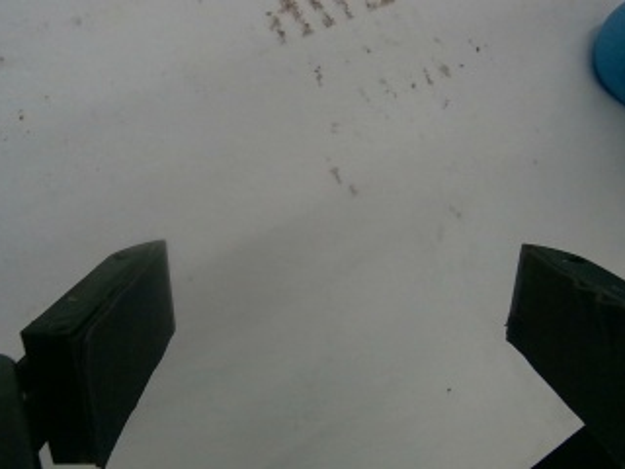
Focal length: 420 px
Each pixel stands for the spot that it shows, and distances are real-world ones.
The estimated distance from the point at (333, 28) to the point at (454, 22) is 6.3 cm.
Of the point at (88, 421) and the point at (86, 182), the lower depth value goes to the point at (88, 421).
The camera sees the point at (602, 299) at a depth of 6.9 cm.
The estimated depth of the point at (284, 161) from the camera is 17.8 cm.
